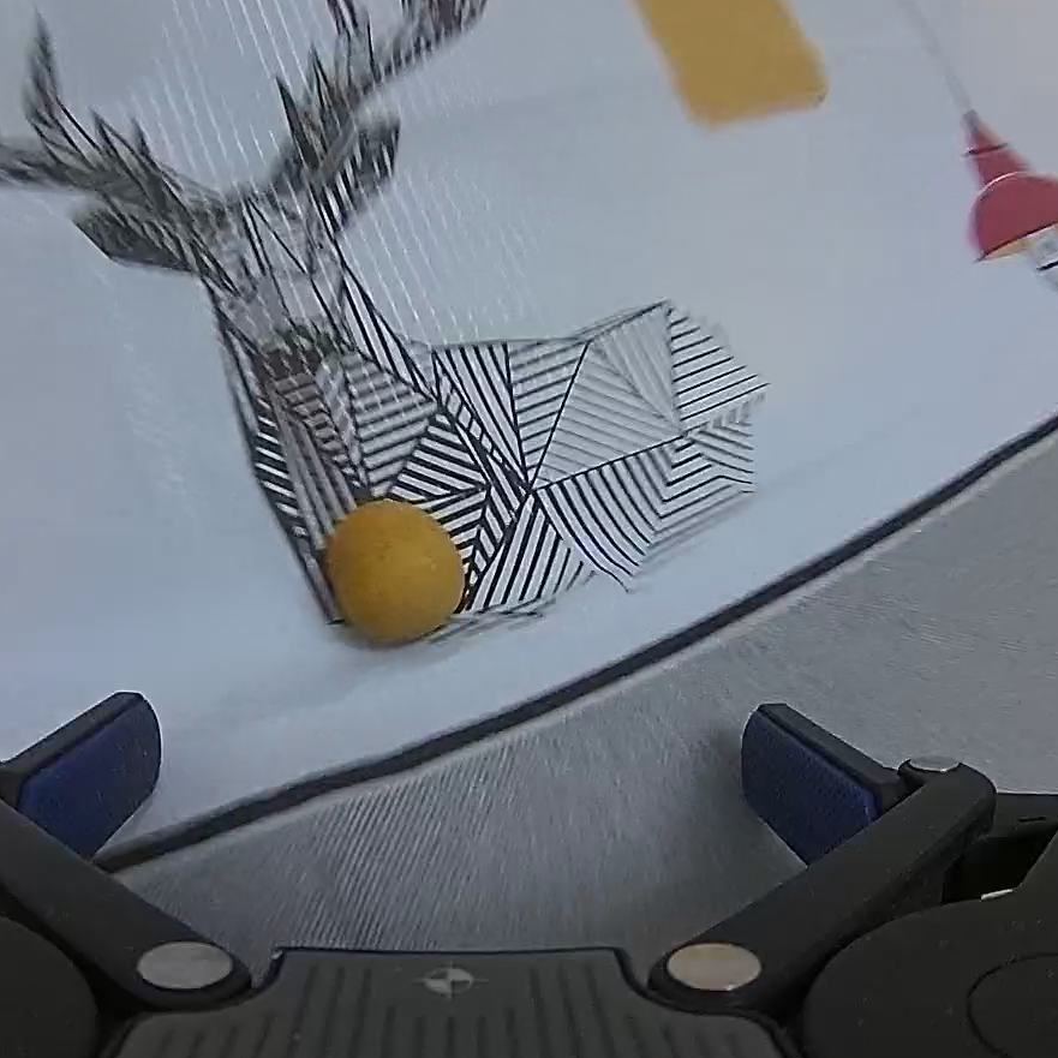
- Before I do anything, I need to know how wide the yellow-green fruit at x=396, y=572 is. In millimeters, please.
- Probably around 22 mm.
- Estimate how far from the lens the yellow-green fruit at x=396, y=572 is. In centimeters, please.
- The camera is 14.9 cm from the yellow-green fruit at x=396, y=572.
